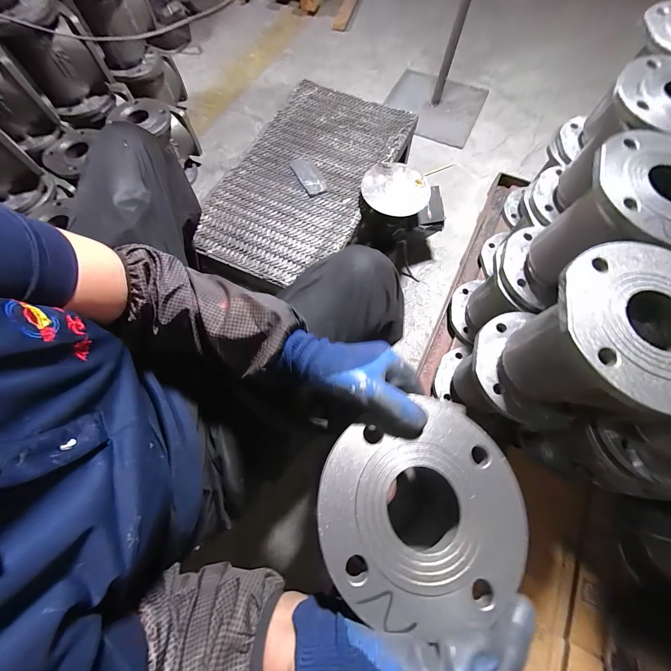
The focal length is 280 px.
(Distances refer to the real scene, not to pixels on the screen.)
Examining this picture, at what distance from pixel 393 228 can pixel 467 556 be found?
72.5 centimetres

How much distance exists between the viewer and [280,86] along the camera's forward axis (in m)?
1.13

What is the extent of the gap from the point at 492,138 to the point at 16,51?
141.6 cm

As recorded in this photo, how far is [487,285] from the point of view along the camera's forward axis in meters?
0.59

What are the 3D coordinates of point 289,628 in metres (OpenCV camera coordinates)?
(-0.038, 0.243, 0.234)

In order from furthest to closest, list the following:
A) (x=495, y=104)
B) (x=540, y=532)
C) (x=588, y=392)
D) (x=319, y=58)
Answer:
(x=319, y=58) > (x=495, y=104) > (x=540, y=532) > (x=588, y=392)

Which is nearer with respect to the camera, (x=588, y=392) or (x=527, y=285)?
(x=588, y=392)

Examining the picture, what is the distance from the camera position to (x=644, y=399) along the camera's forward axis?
0.25 metres

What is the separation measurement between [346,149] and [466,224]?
0.47 metres

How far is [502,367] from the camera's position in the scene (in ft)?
1.45

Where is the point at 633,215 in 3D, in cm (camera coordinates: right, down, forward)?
(33.2, -13.4, 31.5)

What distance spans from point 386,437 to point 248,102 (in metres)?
1.48

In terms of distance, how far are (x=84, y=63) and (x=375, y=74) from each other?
1.01m

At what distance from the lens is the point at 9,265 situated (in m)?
0.18

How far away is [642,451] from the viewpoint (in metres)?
0.40

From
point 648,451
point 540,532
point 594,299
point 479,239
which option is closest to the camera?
point 594,299

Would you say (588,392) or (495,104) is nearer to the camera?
(588,392)

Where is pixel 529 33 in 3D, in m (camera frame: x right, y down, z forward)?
(0.856, -1.332, 1.244)

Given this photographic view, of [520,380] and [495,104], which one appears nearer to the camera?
[520,380]

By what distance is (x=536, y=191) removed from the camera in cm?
56.7

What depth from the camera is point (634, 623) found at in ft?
1.66

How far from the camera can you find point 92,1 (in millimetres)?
697

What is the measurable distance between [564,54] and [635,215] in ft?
4.86
